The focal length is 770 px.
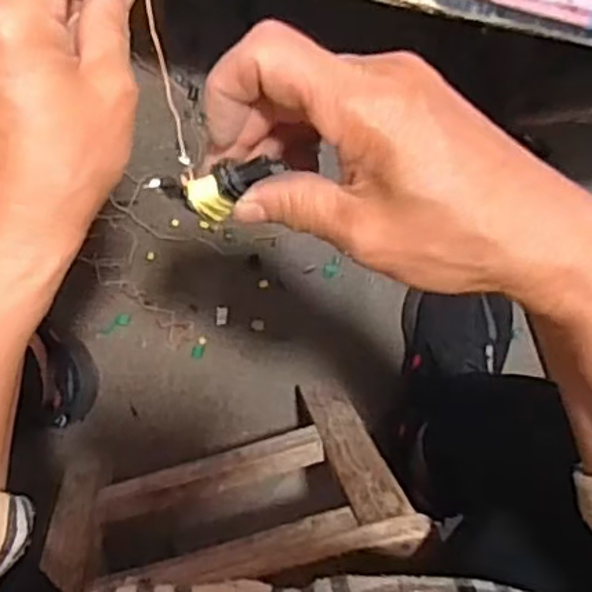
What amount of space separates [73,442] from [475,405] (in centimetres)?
38.9

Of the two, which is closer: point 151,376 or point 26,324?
point 26,324

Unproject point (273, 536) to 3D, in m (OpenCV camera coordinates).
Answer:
(-0.018, 0.166, 0.559)

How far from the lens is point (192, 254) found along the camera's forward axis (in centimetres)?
76.4

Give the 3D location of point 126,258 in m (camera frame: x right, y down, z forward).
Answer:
(-0.171, -0.038, 0.757)

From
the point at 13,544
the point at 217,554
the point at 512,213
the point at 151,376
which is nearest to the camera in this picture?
the point at 512,213

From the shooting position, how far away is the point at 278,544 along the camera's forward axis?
548mm

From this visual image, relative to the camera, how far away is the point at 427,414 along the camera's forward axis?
72.5 cm

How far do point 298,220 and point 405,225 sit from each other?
0.143 feet

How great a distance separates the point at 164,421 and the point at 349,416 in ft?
0.693

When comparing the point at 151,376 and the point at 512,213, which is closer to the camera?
the point at 512,213

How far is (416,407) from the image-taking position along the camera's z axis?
0.734 meters

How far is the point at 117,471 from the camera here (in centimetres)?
80.6

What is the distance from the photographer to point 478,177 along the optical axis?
25.3 cm

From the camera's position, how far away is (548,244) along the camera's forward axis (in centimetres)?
26.1

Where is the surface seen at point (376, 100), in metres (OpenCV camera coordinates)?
(0.025, -0.063, 0.246)

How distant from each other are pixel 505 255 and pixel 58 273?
0.511ft

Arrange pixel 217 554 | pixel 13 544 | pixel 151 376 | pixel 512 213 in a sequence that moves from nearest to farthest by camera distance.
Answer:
pixel 512 213
pixel 13 544
pixel 217 554
pixel 151 376

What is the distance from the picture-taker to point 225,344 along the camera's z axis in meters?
0.785

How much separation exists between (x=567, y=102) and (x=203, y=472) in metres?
0.448

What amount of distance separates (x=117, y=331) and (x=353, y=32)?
0.378 metres

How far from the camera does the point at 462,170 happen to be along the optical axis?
252 mm
